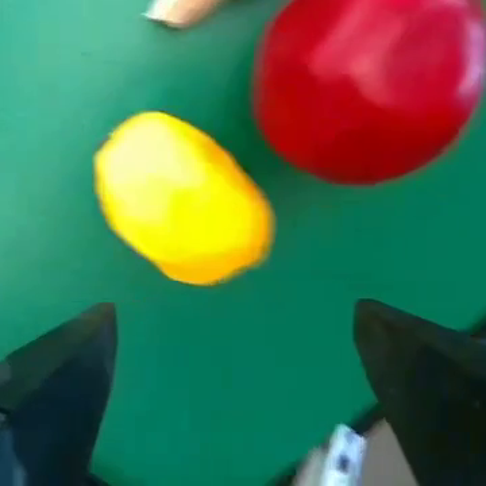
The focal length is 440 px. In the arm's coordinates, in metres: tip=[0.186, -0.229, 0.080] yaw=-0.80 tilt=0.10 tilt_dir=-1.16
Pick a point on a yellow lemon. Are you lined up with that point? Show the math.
Yellow lemon: pixel (182, 196)
Where the gripper would land: (208, 251)
Offset right in the image ≈ -0.009 m
Offset up in the image ≈ 0.020 m
Image right, in the arm's axes = (cos(yaw), sin(yaw)) = (cos(-0.80), sin(-0.80)) = (0.697, -0.717)
Image up, in the arm's axes = (-sin(yaw), cos(yaw)) = (0.717, 0.697)
Move = offset right × image right + offset up × image up = -0.009 × (0.697, -0.717) + 0.020 × (0.717, 0.697) = (0.008, 0.020) m
Goal = tip + move = (0.186, -0.229) + (0.008, 0.020) = (0.194, -0.209) m
Distance to move = √(0.008² + 0.020²) = 0.022 m
Lined up (within 0.02 m)? 0.022 ≥ 0.02, so no
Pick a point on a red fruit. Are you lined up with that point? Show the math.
Red fruit: pixel (371, 81)
Where the gripper would land: (208, 251)
Offset right in the image ≈ 0.042 m
Offset up in the image ≈ 0.056 m
Image right, in the arm's axes = (cos(yaw), sin(yaw)) = (cos(-0.80), sin(-0.80)) = (0.697, -0.717)
Image up, in the arm's axes = (-sin(yaw), cos(yaw)) = (0.717, 0.697)
Move = offset right × image right + offset up × image up = 0.042 × (0.697, -0.717) + 0.056 × (0.717, 0.697) = (0.069, 0.009) m
Goal = tip + move = (0.186, -0.229) + (0.069, 0.009) = (0.255, -0.220) m
Distance to move = √(0.069² + 0.009²) = 0.070 m
Lined up (within 0.02 m)? 0.070 ≥ 0.02, so no
